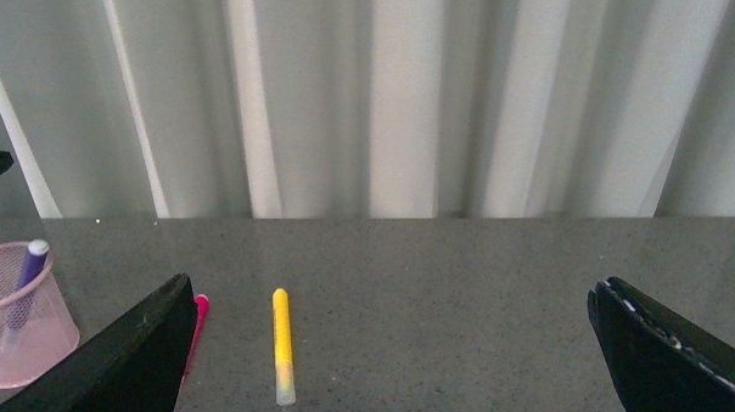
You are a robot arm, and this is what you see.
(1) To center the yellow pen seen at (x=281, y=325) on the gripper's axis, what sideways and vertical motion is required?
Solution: 7.1 cm to the left; 28.6 cm down.
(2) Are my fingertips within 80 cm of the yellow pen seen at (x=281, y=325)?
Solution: Yes.
